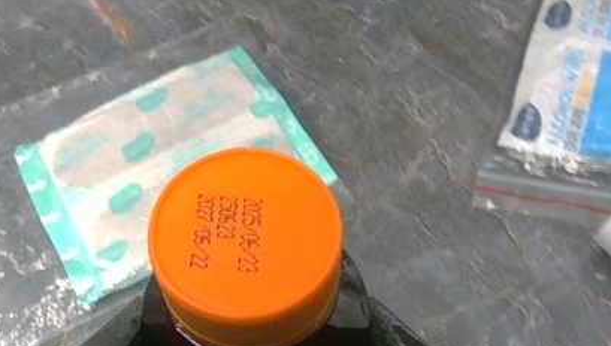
From where this photo was taken, how far away is the spot at pixel (142,106)? (in metres)
Answer:
0.218 m
Which of the spot at pixel (604,160) and the spot at pixel (472,51) is the camera farther from?
Answer:
the spot at pixel (472,51)
how far between the spot at pixel (492,149) and the spot at pixel (472,51)
(in metres)
Answer:
0.042 m
how far away is the spot at pixel (569,43) from the camera in this shot
(in metres)
Answer:
0.229 m
